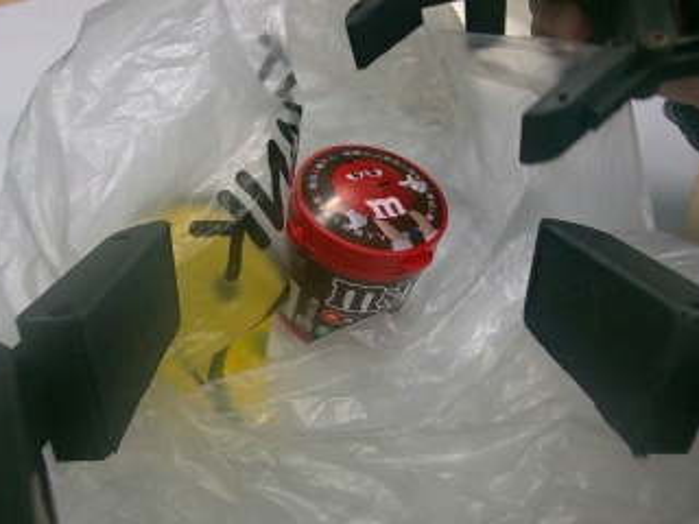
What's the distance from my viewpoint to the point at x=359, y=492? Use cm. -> 19
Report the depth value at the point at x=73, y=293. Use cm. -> 7
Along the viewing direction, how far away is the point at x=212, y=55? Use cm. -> 18
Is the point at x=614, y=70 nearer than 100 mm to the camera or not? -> no
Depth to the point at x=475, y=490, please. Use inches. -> 8
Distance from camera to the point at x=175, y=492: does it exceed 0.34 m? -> no
